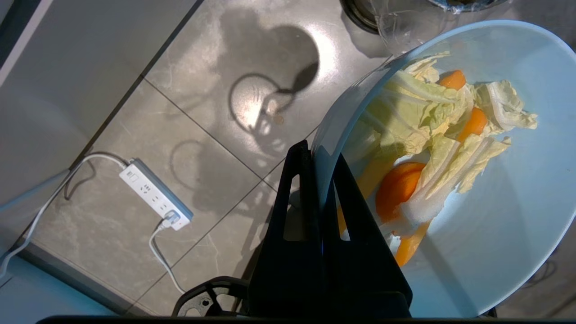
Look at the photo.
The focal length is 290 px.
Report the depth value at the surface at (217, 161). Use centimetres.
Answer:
Close to 75.5 centimetres.
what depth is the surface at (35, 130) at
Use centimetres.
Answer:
The depth is 39.8 centimetres.
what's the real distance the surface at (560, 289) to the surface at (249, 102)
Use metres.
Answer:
About 1.150 metres, straight-line.
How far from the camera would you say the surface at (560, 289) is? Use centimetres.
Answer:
The surface at (560, 289) sits about 94.8 centimetres away.
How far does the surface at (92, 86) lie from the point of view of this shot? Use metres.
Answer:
The depth is 0.446 metres.
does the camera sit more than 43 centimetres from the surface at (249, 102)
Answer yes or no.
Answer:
yes
